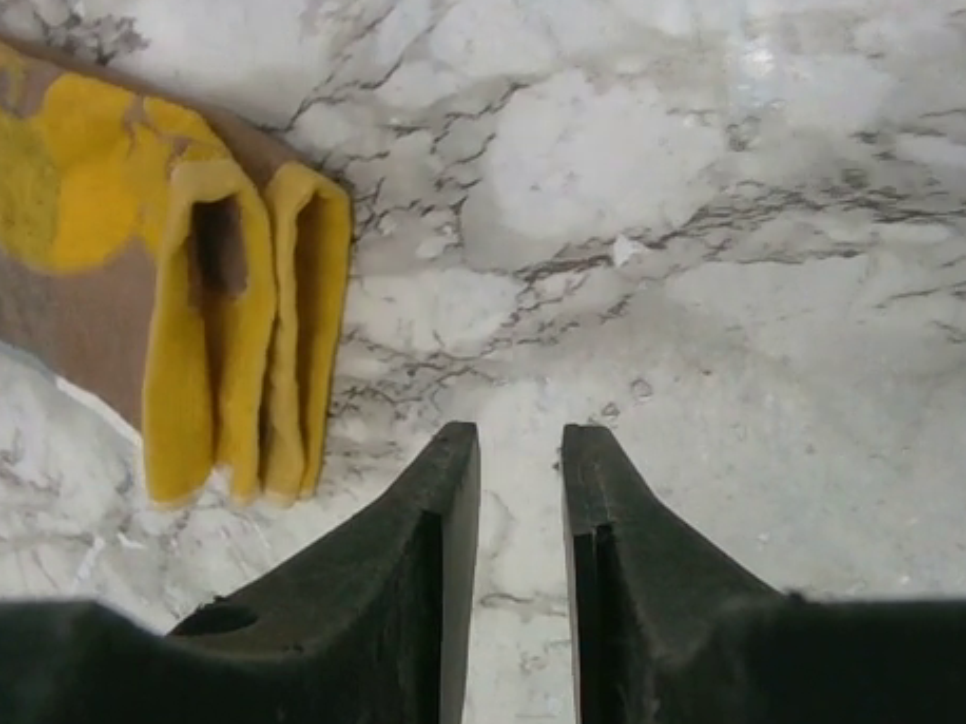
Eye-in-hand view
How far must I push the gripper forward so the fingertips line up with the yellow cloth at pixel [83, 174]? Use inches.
6.4in
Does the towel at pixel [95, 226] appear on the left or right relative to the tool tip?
left
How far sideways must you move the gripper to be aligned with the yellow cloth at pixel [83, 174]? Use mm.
left by 158mm
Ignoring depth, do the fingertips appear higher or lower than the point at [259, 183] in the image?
lower
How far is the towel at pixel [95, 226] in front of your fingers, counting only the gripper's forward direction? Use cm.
15.3cm
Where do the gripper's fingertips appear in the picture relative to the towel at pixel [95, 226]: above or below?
below
